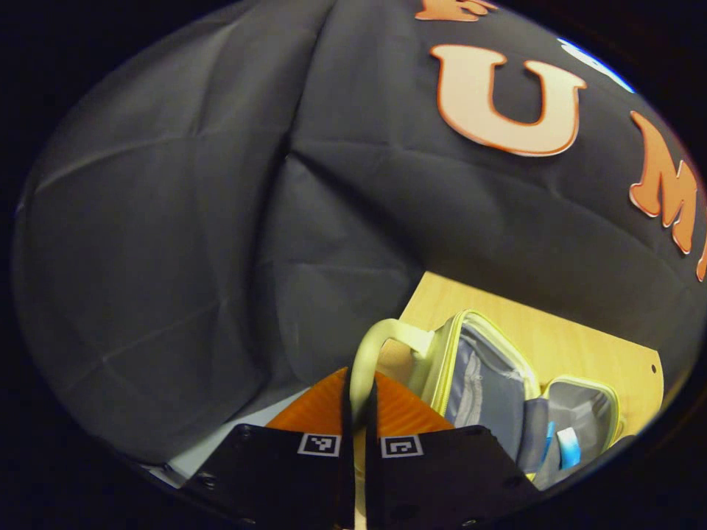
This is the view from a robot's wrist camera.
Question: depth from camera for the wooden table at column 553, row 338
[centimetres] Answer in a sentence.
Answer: From the viewpoint of this photo, the wooden table at column 553, row 338 is 38.2 cm away.

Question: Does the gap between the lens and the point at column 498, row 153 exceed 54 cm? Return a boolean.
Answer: false

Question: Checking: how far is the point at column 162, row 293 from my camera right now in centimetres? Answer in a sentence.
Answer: The range from the camera to the point at column 162, row 293 is 32.6 cm.

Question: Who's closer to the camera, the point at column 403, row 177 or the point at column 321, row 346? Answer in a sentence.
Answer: In the comparison between the point at column 403, row 177 and the point at column 321, row 346, the closer to the camera is the point at column 403, row 177.

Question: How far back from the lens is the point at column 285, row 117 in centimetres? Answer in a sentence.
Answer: Looking through the camera, the point at column 285, row 117 is about 41.3 cm away.

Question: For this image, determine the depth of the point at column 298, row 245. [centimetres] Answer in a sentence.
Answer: The image puts the point at column 298, row 245 at a depth of 59.7 cm.

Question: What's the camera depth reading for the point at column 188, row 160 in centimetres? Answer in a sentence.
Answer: The point at column 188, row 160 sits 29.5 cm from the camera.

